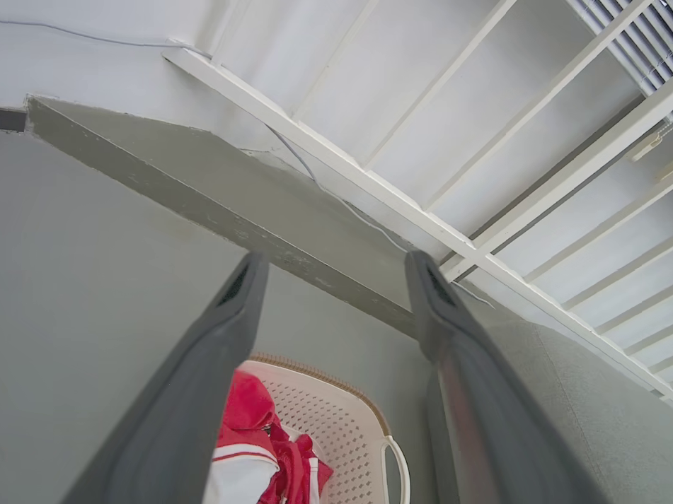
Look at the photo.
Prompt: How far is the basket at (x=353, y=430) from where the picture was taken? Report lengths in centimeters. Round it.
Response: Estimated at 54 cm.

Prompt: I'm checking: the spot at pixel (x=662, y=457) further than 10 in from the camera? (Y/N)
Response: Y

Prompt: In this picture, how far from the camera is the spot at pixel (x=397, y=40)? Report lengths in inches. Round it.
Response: Depth: 33 in.

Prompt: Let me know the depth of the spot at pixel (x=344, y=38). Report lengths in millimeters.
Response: It's roughly 637 mm from the lens.

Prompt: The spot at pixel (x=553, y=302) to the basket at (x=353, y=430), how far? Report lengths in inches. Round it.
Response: Around 32 in, point to point.

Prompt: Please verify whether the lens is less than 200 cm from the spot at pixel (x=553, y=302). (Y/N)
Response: Y

